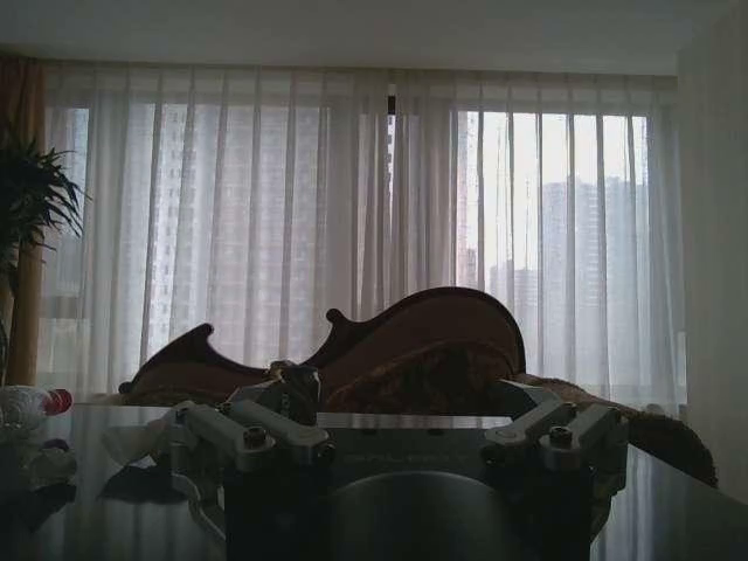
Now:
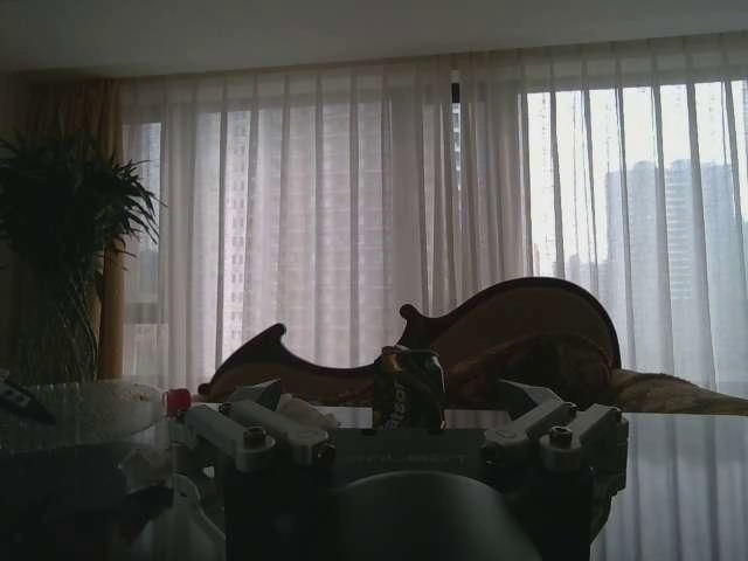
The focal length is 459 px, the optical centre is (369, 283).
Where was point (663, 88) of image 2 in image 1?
[576, 117]
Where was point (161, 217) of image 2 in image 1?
[86, 209]
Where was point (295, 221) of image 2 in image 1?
[228, 220]
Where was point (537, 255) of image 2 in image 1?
[460, 265]
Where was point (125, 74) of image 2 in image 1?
[50, 55]
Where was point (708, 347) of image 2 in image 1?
[605, 354]
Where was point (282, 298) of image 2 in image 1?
[212, 297]
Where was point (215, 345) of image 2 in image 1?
[140, 341]
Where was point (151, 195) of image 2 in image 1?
[75, 187]
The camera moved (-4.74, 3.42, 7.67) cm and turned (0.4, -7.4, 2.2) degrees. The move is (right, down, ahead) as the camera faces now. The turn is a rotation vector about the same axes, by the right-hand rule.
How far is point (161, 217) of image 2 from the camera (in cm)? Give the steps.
Same point in image 1: (86, 209)
Lens distortion: small
Corrected for the turn = (86, 209) rotated by (-0.4, 7.4, -2.2) degrees = (160, 226)
Shift in y = 226 - 217 = 9 px, too small to triangulate
Depth ≈ 259.0 cm
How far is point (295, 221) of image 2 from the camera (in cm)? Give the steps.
Same point in image 1: (228, 220)
Lens distortion: small
Corrected for the turn = (228, 220) rotated by (-0.4, 7.4, -2.2) degrees = (289, 229)
Shift in y = 229 - 221 = 8 px, too small to triangulate
Depth ≈ 247.9 cm
